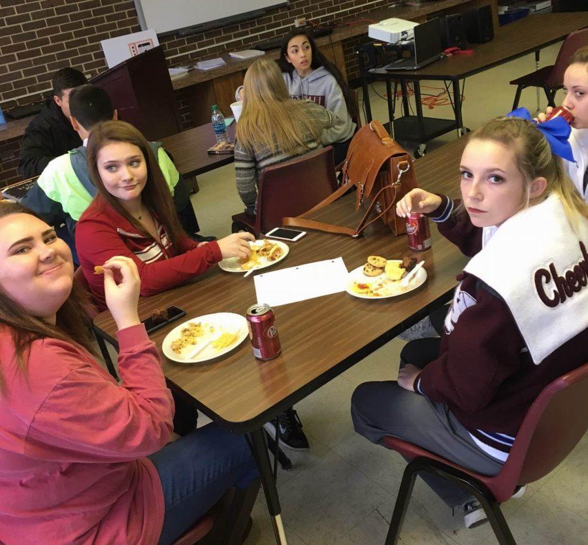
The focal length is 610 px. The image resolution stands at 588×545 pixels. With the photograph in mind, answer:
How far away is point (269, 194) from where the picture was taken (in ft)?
8.77

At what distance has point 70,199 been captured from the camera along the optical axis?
277 centimetres

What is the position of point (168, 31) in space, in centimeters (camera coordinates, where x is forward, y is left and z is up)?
(599, 123, 238)

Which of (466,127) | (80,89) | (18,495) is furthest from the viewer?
(466,127)

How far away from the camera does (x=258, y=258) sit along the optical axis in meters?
1.97

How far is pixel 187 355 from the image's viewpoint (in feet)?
4.95

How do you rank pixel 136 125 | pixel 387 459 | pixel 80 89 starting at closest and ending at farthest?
pixel 387 459 → pixel 80 89 → pixel 136 125

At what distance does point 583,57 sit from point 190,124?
16.0 ft

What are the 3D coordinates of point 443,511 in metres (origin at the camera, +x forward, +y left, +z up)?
(1.83, -0.45, -0.72)

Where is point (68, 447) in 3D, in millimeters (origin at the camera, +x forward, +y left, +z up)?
(1147, 426, -331)

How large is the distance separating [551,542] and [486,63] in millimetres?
3299

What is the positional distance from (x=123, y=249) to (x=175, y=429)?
2.06 feet

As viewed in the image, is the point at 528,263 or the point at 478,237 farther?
the point at 478,237

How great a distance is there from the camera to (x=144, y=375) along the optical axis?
4.30 ft

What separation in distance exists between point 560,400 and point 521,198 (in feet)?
1.59

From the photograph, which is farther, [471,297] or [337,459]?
[337,459]

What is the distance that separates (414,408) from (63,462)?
0.81 meters

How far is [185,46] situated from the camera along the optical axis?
6176 millimetres

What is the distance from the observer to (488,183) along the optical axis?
1.41 metres

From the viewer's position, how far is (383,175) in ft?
6.37

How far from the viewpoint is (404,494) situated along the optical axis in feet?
4.93

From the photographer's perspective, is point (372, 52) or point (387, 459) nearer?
point (387, 459)

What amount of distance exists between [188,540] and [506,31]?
485 cm
